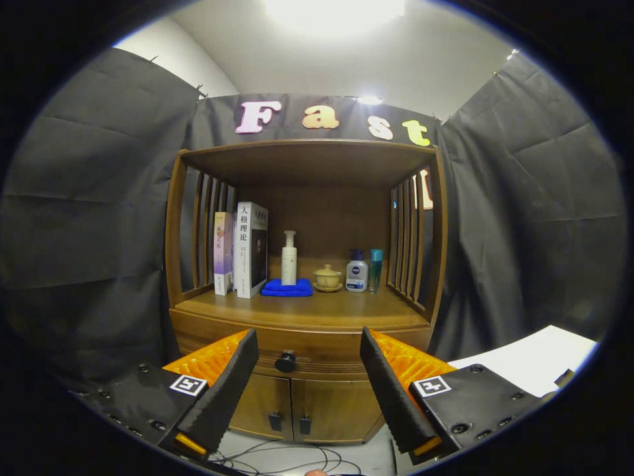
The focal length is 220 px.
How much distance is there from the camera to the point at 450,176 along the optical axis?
1212mm

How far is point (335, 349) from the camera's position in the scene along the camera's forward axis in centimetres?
34.0

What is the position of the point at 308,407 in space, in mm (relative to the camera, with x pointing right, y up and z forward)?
(-17, -421, 327)

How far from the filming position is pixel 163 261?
809 mm

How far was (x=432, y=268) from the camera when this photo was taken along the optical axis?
367 mm

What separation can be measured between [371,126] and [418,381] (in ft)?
5.185

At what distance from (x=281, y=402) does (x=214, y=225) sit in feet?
1.663

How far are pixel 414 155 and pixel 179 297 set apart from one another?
0.616m

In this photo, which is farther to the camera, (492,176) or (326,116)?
(326,116)

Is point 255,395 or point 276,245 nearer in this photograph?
point 255,395

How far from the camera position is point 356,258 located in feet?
1.995

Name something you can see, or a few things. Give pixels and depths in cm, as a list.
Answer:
- white pump bottle [289,259]: 59.9 cm
- small lidded cup [327,277]: 58.1 cm
- dark round knob [285,361]: 31.5 cm
- folded blue cloth [280,289]: 53.9 cm
- wooden cabinet [310,396]: 32.7 cm

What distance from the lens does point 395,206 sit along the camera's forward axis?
0.658 m

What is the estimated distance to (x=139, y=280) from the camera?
674 millimetres

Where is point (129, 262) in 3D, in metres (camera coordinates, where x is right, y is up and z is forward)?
(-0.783, -0.107, 0.645)

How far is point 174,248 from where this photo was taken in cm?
38.6

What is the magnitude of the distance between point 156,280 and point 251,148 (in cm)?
80.5

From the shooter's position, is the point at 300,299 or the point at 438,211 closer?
the point at 438,211
